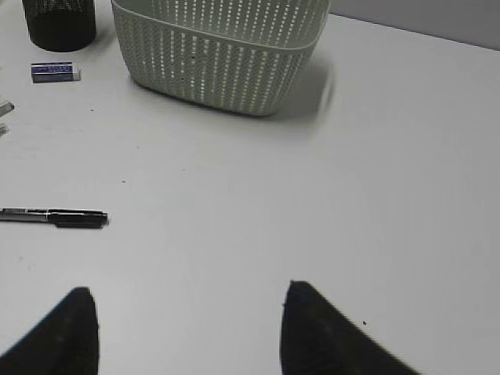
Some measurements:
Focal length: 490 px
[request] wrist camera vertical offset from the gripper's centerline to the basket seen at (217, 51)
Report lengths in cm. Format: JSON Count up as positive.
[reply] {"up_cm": 2.9}
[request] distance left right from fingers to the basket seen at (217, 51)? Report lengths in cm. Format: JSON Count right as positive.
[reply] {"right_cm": 2.9}
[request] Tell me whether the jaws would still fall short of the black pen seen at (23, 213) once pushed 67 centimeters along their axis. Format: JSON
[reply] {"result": false}
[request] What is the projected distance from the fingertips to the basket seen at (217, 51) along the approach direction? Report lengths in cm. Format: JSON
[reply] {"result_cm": 37.5}
